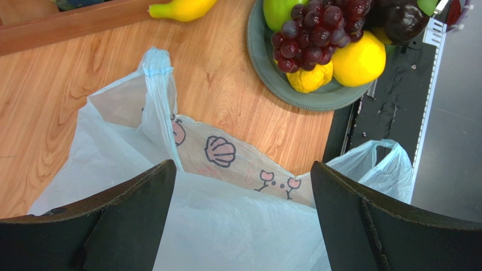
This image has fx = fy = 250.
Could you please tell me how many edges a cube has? A cube has 12 edges.
gripper pushed 10 centimetres where it points... still short of the black base rail at <385, 107>? True or false? true
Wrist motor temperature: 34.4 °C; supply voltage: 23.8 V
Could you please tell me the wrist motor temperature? The wrist motor temperature is 34.4 °C.
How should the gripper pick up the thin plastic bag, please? Pinch the rim gently, avoiding tears.
left/right distance from the fingertips to the black base rail at <385, 107>
Report lengths in centimeters. Digits only. Use signs: + is right. 23.1
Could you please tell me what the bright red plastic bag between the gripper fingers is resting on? The bag is actually pale blue, and it is resting on a wooden surface.
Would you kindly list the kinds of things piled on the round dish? Dark grapes and yellow, green and dark purple produce.
